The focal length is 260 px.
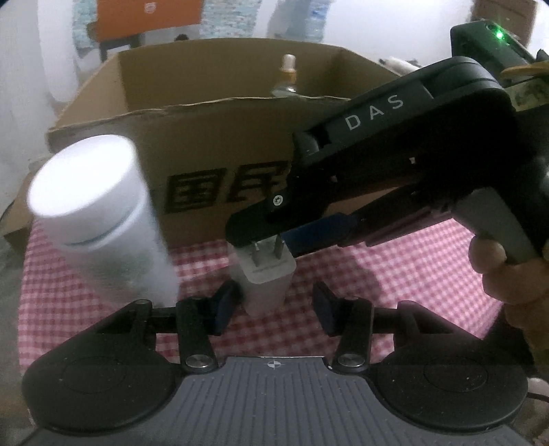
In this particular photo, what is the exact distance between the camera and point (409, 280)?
184 millimetres

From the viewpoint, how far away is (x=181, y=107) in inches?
3.95

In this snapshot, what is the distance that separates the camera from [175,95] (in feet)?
0.90

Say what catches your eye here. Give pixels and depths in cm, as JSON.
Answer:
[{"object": "white-capped bottle", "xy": [100, 213], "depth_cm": 7.0}, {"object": "cardboard box", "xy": [206, 144], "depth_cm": 12.1}, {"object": "white charger plug", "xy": [266, 278], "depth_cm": 12.0}, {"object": "checked cloth", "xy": [395, 292], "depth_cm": 17.6}]

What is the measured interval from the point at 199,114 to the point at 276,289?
0.10m

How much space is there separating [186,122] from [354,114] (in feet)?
0.25

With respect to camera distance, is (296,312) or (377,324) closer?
(377,324)

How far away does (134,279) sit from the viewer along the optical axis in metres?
0.10

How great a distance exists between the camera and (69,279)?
0.15m

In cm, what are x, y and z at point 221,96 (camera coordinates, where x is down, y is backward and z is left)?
(-16.8, -29.8, 7.0)

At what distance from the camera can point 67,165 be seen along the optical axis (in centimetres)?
7.7

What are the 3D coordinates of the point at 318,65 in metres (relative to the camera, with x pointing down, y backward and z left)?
(-0.223, -0.302, -0.060)

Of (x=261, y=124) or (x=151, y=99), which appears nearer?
(x=261, y=124)

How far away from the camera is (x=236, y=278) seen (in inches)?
5.19

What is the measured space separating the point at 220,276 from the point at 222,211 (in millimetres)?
44

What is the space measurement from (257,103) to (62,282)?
188 millimetres

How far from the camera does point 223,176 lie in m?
0.14

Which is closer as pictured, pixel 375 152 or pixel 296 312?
pixel 375 152
